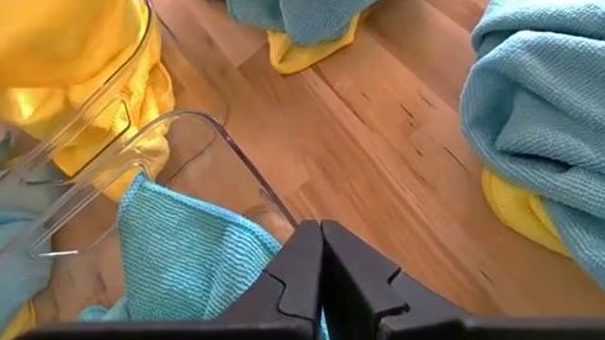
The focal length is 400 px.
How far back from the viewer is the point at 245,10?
29.5 cm

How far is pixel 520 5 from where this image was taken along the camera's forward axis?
0.209 metres

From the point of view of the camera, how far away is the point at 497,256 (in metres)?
0.215

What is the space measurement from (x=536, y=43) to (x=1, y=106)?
323mm

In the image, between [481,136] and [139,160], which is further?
[139,160]

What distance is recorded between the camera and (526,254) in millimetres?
211

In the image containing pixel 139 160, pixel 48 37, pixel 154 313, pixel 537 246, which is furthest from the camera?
pixel 139 160

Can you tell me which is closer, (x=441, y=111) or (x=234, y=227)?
(x=234, y=227)

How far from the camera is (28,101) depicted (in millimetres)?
262

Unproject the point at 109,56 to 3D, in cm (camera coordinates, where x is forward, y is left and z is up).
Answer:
(27.7, 13.8, 8.1)

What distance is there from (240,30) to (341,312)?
0.980ft

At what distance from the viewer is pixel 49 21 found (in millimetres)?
230

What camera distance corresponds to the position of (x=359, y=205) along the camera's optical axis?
0.819 feet

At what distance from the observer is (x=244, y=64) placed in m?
0.319

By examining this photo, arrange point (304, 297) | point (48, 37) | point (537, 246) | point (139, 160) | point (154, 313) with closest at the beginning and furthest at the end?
point (304, 297)
point (154, 313)
point (537, 246)
point (48, 37)
point (139, 160)

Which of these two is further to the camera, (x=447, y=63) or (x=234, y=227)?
(x=447, y=63)

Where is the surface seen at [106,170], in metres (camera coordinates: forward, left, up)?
(0.295, 0.149, -0.001)

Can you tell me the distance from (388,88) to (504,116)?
81mm

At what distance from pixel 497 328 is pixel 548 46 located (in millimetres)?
193

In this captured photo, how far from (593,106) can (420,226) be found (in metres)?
0.101

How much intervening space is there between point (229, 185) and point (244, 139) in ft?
0.118

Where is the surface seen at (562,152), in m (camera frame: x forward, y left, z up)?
(0.182, -0.116, 0.008)

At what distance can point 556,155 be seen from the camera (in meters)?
0.185
